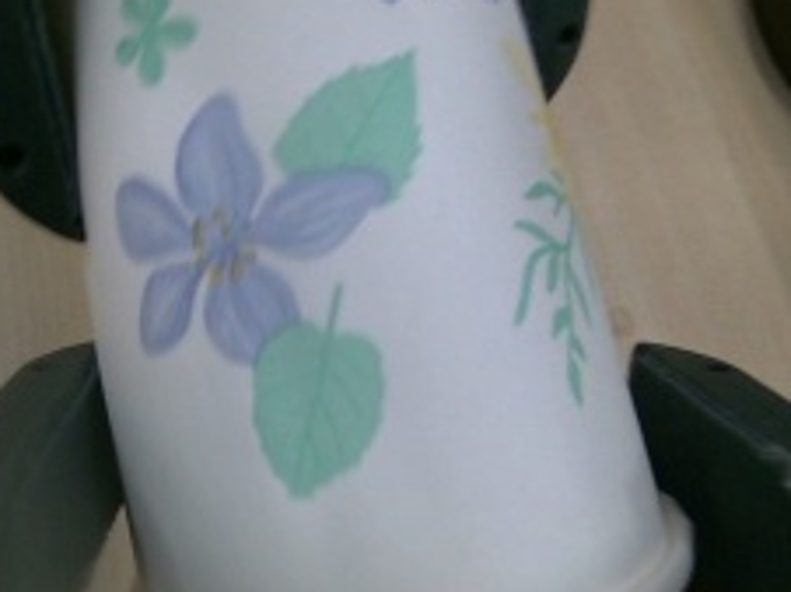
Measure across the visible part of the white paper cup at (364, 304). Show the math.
Physical span ≈ 4.3 cm
Endpoints: (100, 335), (593, 278)
Span in pixels = √((593 − 100)² + (335 − 278)²) = 496 px
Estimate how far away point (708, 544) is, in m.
0.072
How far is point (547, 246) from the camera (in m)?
0.062
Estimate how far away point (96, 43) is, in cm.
6.4
